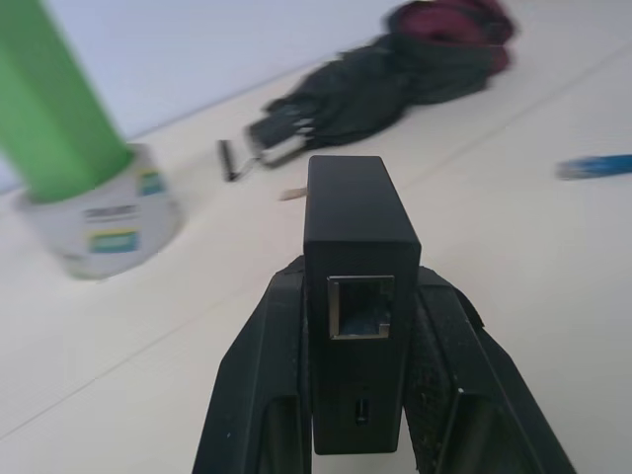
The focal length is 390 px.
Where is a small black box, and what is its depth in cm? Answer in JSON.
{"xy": [362, 249], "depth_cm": 6.6}
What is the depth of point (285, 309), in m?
0.07
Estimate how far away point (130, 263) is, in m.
0.28
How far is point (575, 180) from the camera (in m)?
0.22
